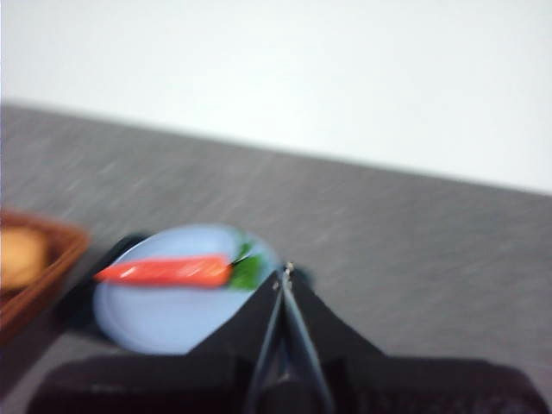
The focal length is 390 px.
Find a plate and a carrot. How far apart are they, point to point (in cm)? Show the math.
Plate: pixel (156, 320), depth ≈ 42.3 cm
Carrot: pixel (168, 272), depth ≈ 43.4 cm
Offset across the image ≈ 5.1 cm
Depth offset = 43.4 − 42.3 = 1.1 cm
Total distance = √(offset across the image² + depth offset²) = √(5.1² + 1.1²) = 5.2 cm
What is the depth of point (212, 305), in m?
0.446
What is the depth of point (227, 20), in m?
0.724
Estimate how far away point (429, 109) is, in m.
0.725
